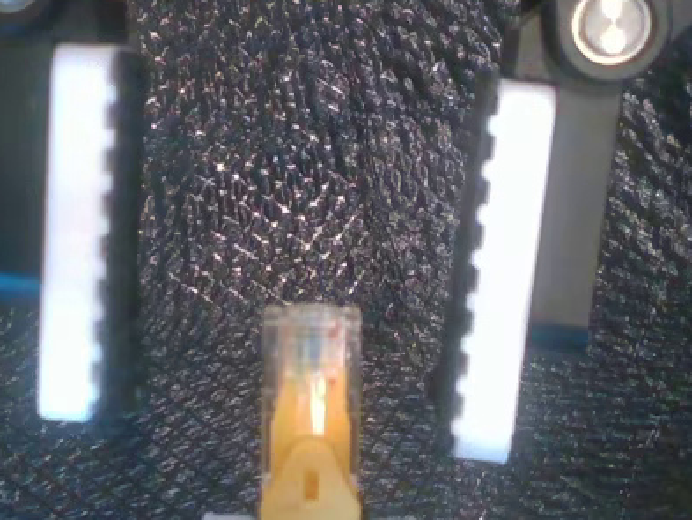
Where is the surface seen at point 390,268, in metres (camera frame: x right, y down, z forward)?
(0.019, 0.004, 0.470)

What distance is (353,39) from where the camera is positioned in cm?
50.8

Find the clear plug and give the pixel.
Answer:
(312, 351)

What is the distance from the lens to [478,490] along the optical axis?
436mm

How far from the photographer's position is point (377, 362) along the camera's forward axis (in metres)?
0.46

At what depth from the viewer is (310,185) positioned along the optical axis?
1.582 feet

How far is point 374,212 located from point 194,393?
4.47 inches

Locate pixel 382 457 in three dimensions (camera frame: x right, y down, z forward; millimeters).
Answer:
(15, 81, 439)

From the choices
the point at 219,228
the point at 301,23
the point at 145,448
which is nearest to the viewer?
the point at 145,448

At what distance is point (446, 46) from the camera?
509 mm

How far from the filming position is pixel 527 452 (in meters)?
0.44

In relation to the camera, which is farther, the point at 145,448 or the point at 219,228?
the point at 219,228

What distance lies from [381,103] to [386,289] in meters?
0.09

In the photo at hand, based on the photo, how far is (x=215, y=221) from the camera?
1.551ft

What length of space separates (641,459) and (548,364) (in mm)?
54

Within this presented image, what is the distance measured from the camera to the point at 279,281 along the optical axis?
1.524ft

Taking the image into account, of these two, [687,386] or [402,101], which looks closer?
[687,386]

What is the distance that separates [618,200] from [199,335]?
19.6cm
